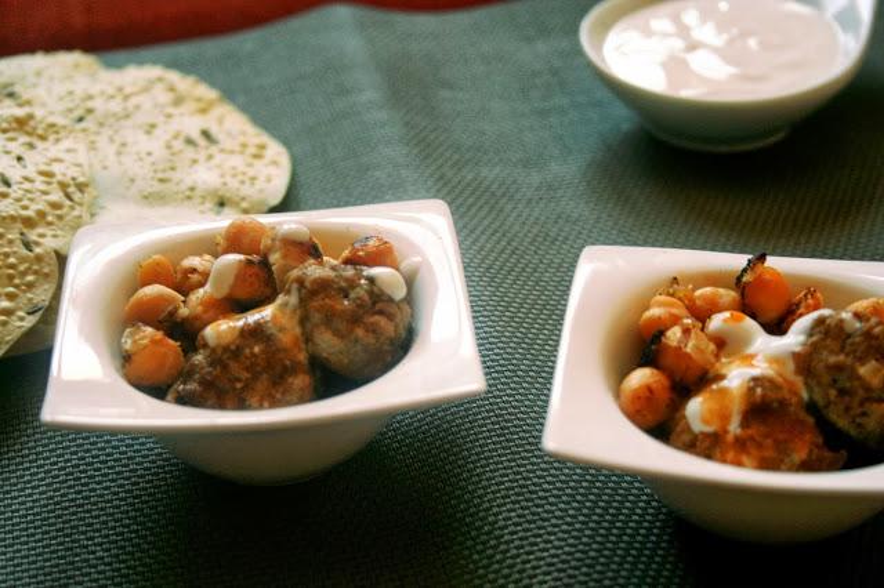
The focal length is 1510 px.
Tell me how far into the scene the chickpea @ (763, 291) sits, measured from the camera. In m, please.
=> 0.324 m
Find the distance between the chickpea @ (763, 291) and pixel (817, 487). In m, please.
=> 0.058 m
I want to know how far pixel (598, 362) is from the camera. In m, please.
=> 0.313 m
